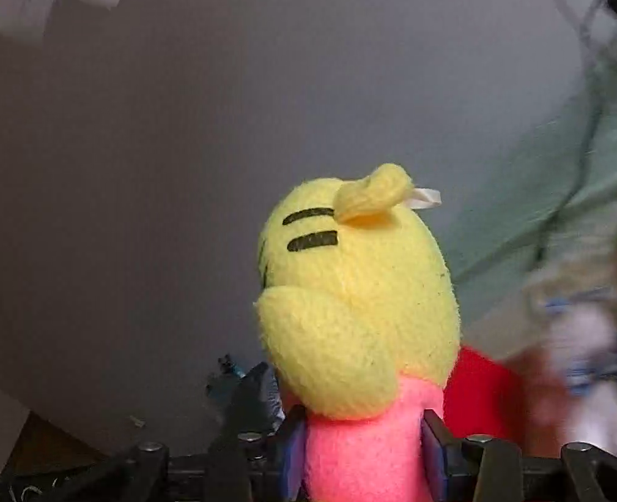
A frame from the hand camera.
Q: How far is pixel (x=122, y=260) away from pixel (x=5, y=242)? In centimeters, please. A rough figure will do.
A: My estimate is 45 cm.
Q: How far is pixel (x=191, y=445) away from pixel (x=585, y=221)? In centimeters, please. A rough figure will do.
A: My estimate is 175 cm.
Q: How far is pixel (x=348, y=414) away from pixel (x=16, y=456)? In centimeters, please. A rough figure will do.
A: My estimate is 299 cm.
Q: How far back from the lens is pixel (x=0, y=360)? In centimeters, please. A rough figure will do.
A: I'd say 172 cm.
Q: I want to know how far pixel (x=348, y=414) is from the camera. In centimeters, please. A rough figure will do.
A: Close to 12 cm.
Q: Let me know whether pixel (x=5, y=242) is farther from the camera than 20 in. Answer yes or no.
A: Yes
